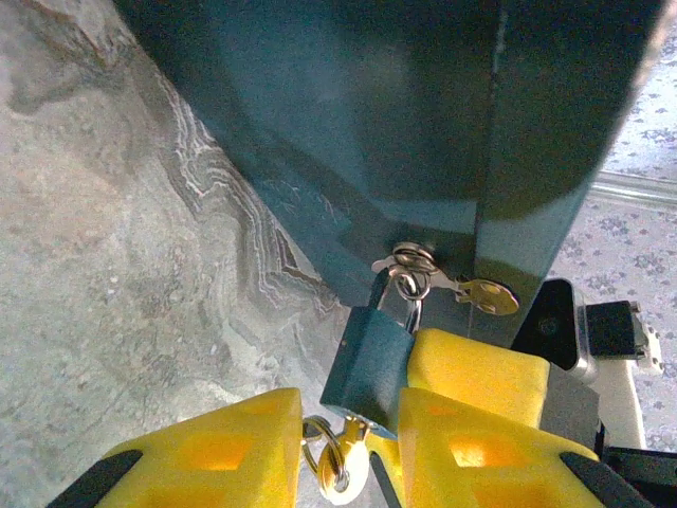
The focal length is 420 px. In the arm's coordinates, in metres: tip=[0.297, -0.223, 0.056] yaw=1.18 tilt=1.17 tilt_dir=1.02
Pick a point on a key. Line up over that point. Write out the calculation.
Key: at (344, 482)
Where the gripper would land: (199, 354)
Offset right in the picture ≈ -0.006 m (measured parallel to the ground, though from here the point appears right of the landing spot)
Offset up in the picture ≈ -0.021 m
Picture right, in the arm's axes = (cos(yaw), sin(yaw)) = (cos(1.18), sin(1.18)) = (0.381, 0.925)
Picture up, in the arm's axes = (-sin(yaw), cos(yaw)) = (-0.925, 0.381)
Move = offset right * picture right + offset up * picture up = -0.006 * (0.381, 0.925) + (-0.021) * (-0.925, 0.381) = (0.017, -0.014) m
New position = tip + move = (0.297, -0.223) + (0.017, -0.014) = (0.314, -0.237) m
Length of the move = sqrt(0.017^2 + (-0.014)^2) = 0.022 m
Lined up already (within 0.02 m)? 0.022 >= 0.02, so no
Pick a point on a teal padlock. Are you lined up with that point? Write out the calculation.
Teal padlock: at (369, 365)
Where the gripper would land: (199, 354)
Offset right in the picture ≈ 0.013 m
Offset up in the picture ≈ 0.001 m
Picture right, in the arm's axes = (cos(yaw), sin(yaw)) = (cos(1.18), sin(1.18)) = (0.381, 0.925)
Picture up, in the arm's axes = (-sin(yaw), cos(yaw)) = (-0.925, 0.381)
Move = offset right * picture right + offset up * picture up = 0.013 * (0.381, 0.925) + 0.001 * (-0.925, 0.381) = (0.004, 0.012) m
New position = tip + move = (0.297, -0.223) + (0.004, 0.012) = (0.301, -0.211) m
Length of the move = sqrt(0.004^2 + 0.012^2) = 0.013 m
Lined up (within 0.02 m)? 0.013 < 0.02, so yes
